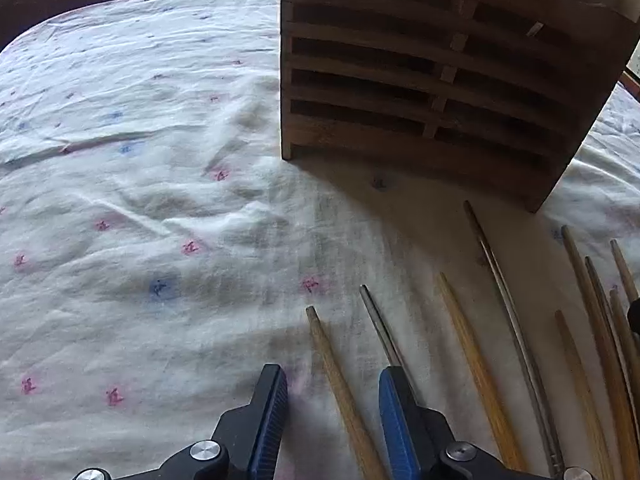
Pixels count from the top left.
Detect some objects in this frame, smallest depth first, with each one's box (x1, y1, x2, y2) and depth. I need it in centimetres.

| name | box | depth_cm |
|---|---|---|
| metal chopstick | [463, 200, 565, 476] | 11.8 |
| wooden chopstick | [437, 272, 528, 471] | 11.9 |
| metal chopstick | [359, 284, 404, 367] | 13.4 |

